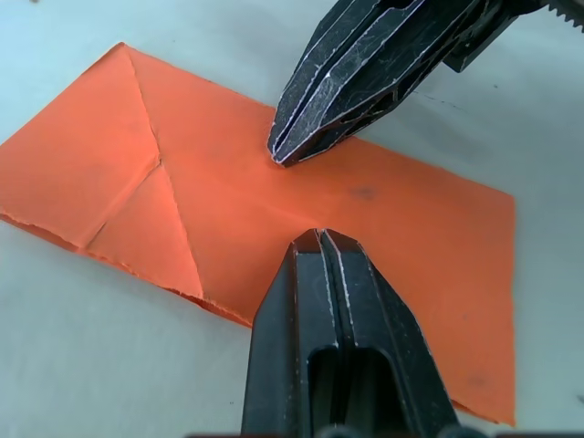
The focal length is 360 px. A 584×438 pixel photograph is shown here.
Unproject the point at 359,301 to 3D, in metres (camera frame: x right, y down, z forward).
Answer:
(0.012, 0.015, 0.065)

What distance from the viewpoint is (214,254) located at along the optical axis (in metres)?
0.095

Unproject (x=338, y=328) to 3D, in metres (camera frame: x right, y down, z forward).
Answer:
(0.008, 0.019, 0.061)

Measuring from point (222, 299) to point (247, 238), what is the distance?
0.018m

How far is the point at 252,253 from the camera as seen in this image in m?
0.097

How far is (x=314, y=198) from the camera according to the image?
10.5cm

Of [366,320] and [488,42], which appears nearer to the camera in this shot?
[366,320]

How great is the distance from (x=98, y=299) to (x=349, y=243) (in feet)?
0.217

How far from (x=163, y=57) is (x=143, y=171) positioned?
5.3 cm

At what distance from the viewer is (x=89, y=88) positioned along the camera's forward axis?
0.111 m

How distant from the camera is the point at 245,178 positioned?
103 millimetres

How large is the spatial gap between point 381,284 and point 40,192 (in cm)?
8.9

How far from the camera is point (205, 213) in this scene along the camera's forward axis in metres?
0.100

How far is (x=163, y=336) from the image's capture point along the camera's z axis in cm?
9.0

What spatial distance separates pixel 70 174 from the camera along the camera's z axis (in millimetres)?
97

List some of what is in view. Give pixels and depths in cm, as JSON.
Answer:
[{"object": "paper", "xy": [138, 183], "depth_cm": 10.0}]

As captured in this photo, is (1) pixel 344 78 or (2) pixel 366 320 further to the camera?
(1) pixel 344 78
